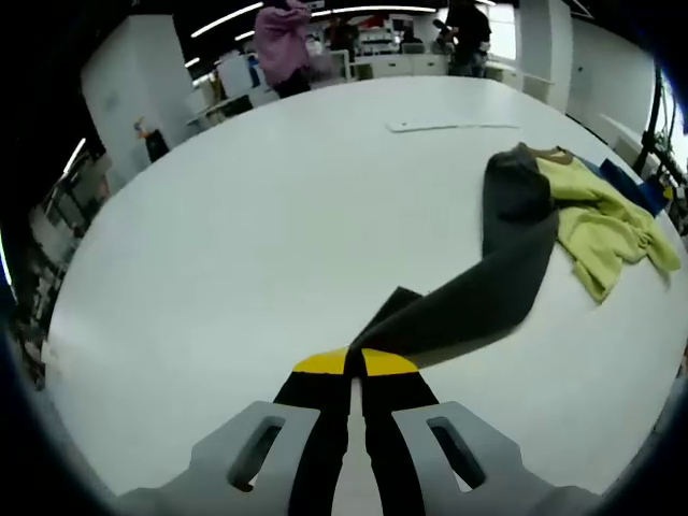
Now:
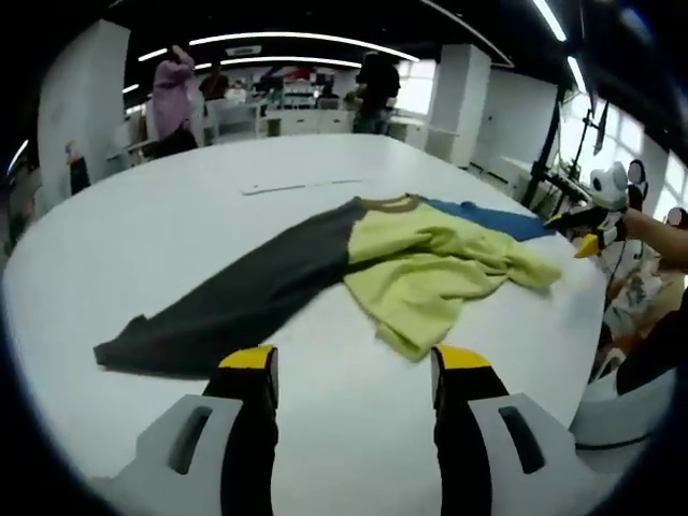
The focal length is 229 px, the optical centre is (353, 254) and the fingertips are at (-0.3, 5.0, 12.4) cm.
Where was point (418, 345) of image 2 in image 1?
[605, 288]
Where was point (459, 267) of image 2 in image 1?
[621, 231]
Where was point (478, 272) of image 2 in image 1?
[633, 239]
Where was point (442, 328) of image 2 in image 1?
[613, 280]
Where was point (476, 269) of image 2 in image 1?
[632, 235]
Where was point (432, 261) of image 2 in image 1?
[602, 217]
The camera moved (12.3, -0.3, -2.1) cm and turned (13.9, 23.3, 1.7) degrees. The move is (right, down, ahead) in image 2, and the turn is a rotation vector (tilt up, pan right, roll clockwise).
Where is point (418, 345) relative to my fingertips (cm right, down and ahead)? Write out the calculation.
In image 1: (605, 288)
Lens distortion: too large to triangulate
Depth by eye ≈ 18.9 cm
Right of the camera ≈ 5.9 cm
Down from the camera ≈ 8.3 cm
From the fingertips = (right, down, depth) − fingertips = (5.9, 8.3, 18.9) − (-0.3, 5.0, 12.4) = (6.2, 3.3, 6.5) cm
Between the fingers? no
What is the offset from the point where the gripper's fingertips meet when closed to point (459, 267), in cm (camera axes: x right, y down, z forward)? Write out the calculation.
In image 1: (621, 231)
Lens distortion: too large to triangulate
Depth by eye ≈ 26.5 cm
Right of the camera ≈ 13.3 cm
Down from the camera ≈ 1.6 cm
From the fingertips = (right, down, depth) − fingertips = (13.3, 1.6, 26.5) − (-0.3, 5.0, 12.4) = (13.6, -3.4, 14.1) cm
Between the fingers? no
